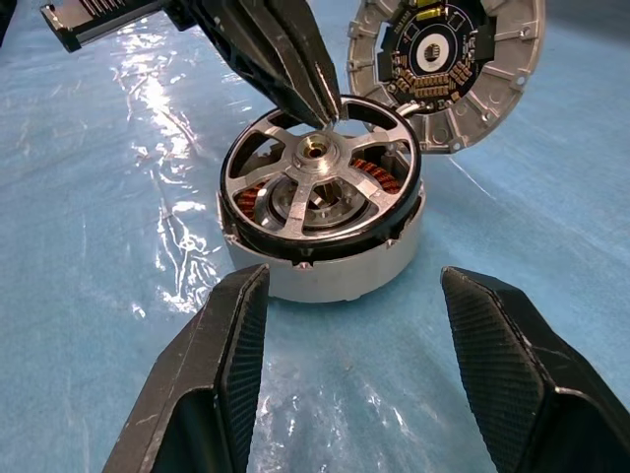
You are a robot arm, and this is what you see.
[request] Distance of the motor housing at pixel x=325, y=275 relative to the spoked rotor at pixel x=317, y=150?
[reply] Roughly 52 mm.
[request] please estimate depth for pixel x=88, y=304
[reply] Roughly 180 mm from the viewpoint.
[request] If you measured from the camera, would the motor housing at pixel x=325, y=275 or pixel x=160, y=363 be closer?
[reply] I'd say pixel x=160, y=363.
[request] Farther one, pixel x=484, y=186 or the spoked rotor at pixel x=317, y=150?
[reply] I'd go with pixel x=484, y=186.
[request] Verify: pixel x=20, y=45 has smaller depth from the camera than pixel x=138, y=231. True or false?
[reply] False
[request] Tell me the distance between the camera and pixel x=281, y=336.
[reply] That's 157 mm.
